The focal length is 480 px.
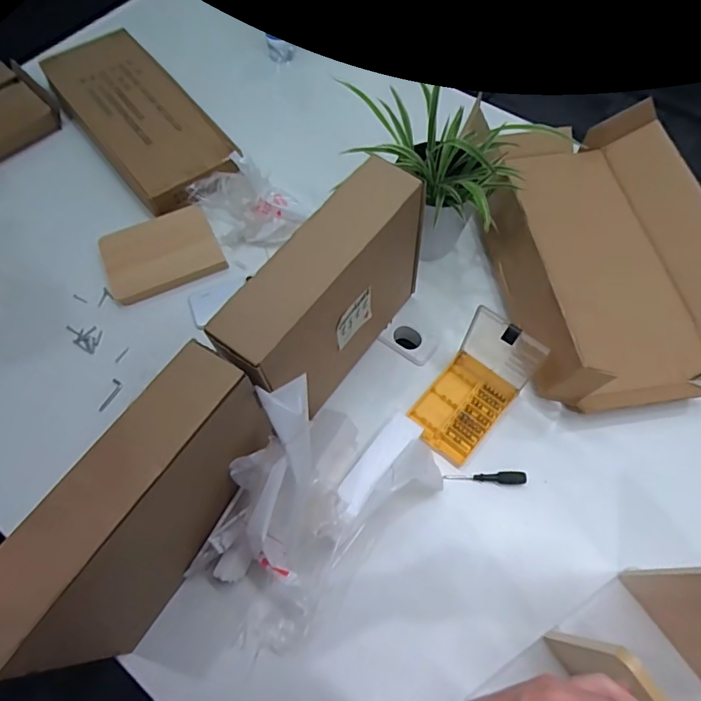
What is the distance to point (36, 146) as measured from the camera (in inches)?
36.82

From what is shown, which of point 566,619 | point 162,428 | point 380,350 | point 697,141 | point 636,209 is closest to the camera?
point 162,428

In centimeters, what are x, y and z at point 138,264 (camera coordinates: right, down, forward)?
(-38.3, -15.5, 87.3)

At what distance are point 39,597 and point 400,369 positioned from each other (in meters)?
0.543

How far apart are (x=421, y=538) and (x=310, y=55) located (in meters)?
1.048

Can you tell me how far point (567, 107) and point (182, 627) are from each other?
2136 mm

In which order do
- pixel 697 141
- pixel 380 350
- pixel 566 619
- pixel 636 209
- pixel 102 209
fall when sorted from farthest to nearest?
pixel 697 141, pixel 102 209, pixel 636 209, pixel 380 350, pixel 566 619

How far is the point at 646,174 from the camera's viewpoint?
0.905 metres

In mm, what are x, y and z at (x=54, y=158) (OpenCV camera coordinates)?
(-595, -387, 973)

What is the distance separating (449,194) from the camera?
2.316 feet

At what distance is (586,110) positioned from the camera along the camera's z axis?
1914 millimetres

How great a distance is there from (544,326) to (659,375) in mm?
224

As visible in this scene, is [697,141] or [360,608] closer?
[360,608]

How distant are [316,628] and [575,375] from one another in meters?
0.483

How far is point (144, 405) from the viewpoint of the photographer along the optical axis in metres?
0.480

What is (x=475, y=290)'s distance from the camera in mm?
854

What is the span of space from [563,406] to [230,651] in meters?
0.591

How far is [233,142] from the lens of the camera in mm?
921

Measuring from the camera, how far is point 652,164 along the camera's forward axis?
904 millimetres

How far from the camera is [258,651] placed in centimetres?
62.6

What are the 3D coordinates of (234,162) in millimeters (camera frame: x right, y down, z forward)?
(-217, -353, 905)

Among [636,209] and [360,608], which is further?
[636,209]
